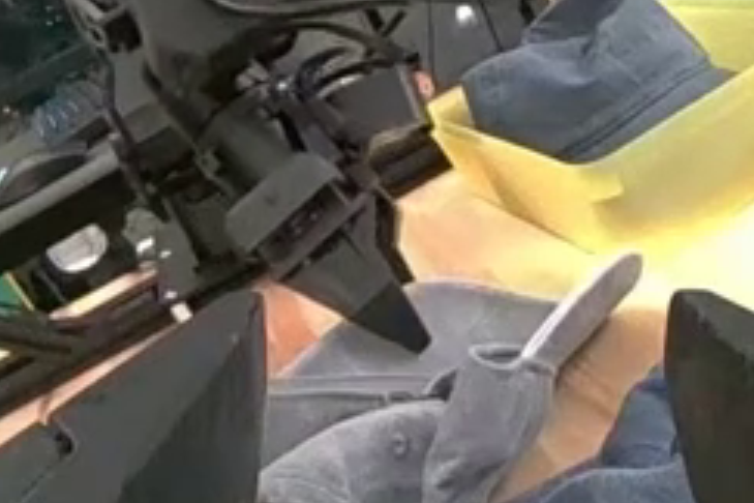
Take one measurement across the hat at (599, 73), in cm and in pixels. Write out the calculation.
Actual size ≈ 12.5 cm
Edge pixels: (516, 144), (668, 16)
Size in the image = √((668 - 516)² + (144 - 16)²) = 199 px
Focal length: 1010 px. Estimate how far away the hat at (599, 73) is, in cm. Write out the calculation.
Depth = focal length × actual size / size in the image = 1010 × 12.5 / 199 = 63.4 cm
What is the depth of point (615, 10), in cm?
63.3
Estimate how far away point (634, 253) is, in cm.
50.1
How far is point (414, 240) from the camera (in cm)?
68.7
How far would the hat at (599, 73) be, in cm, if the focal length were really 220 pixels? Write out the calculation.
Depth = focal length × actual size / size in the image = 220 × 12.5 / 199 = 13.8 cm
